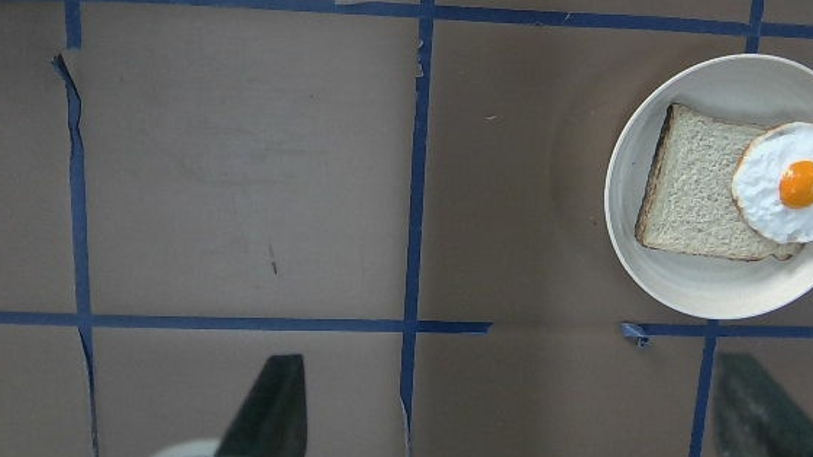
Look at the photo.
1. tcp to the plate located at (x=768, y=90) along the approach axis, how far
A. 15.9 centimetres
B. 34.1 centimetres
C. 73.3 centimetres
B
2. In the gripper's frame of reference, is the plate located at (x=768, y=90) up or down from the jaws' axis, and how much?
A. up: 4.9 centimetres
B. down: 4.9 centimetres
A
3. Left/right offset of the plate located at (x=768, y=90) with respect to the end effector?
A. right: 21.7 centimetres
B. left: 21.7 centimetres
A
